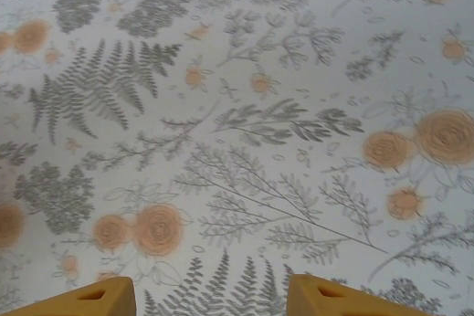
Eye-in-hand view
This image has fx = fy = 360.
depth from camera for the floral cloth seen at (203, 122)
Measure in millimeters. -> The depth is 292 mm.
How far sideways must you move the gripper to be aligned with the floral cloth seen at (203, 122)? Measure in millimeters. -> My estimate is 5 mm to the left.
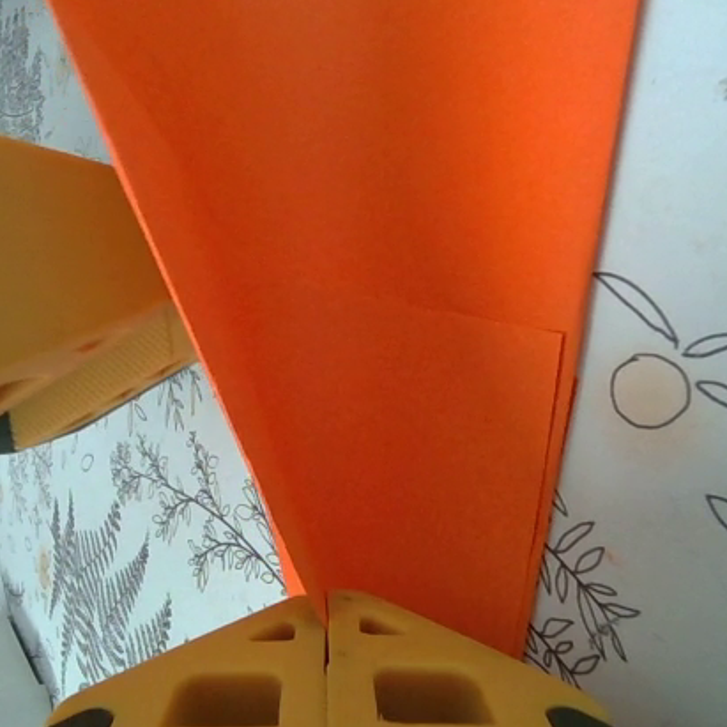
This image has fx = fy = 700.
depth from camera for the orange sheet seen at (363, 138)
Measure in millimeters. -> The depth is 92 mm.
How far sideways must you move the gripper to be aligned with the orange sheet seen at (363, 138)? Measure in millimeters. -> My estimate is 5 mm to the right.
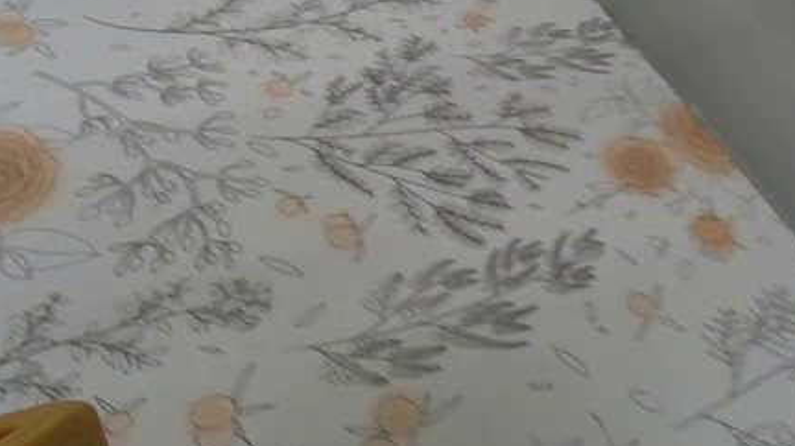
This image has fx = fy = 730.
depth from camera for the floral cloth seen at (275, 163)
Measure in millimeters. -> The depth is 244 mm.
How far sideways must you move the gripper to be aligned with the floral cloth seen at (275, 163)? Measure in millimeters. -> My estimate is 65 mm to the left.
